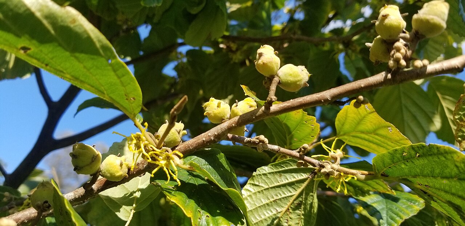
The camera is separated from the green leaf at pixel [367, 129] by 198 millimetres.
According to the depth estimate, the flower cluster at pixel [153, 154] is 158 millimetres from the camera.
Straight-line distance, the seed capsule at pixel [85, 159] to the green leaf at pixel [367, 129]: 117 millimetres.
